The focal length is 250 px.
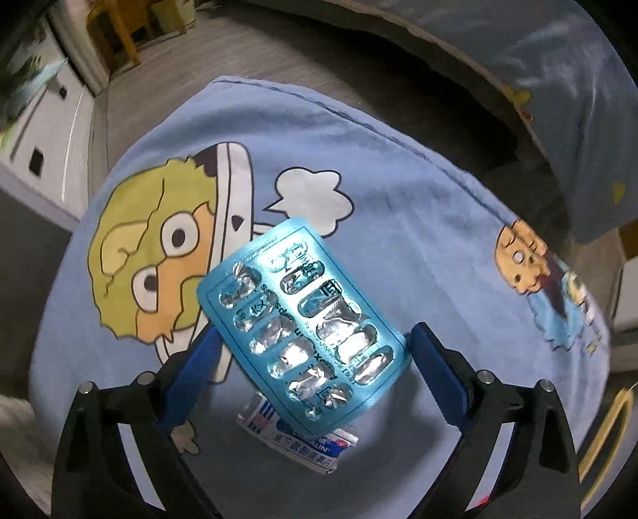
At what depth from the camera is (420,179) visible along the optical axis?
0.432ft

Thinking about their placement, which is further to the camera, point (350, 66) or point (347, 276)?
point (350, 66)

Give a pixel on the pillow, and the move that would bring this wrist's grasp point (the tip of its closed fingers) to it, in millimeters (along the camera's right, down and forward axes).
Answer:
[399,200], offset (46, -71, 2)

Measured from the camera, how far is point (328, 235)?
128mm

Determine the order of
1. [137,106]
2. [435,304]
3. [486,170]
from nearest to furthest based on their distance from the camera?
1. [435,304]
2. [486,170]
3. [137,106]

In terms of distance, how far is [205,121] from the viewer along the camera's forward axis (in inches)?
5.62

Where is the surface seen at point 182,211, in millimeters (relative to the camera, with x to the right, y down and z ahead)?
(-80, -30, 130)

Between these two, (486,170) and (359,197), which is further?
(486,170)

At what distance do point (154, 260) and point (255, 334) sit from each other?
7.7cm

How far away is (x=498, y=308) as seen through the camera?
0.119 metres

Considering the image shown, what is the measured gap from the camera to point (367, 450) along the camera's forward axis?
0.326 feet

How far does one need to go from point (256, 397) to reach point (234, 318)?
0.040m

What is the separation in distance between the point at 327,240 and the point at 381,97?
525mm

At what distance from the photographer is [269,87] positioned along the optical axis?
15.0 centimetres

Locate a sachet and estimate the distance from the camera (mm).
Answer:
(297,439), 93 mm

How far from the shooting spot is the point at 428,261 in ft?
0.411

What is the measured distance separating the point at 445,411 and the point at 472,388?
0.055 ft

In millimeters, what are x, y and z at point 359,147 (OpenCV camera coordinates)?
(27, -70, 138)

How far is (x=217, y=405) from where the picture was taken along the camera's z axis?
0.339 ft
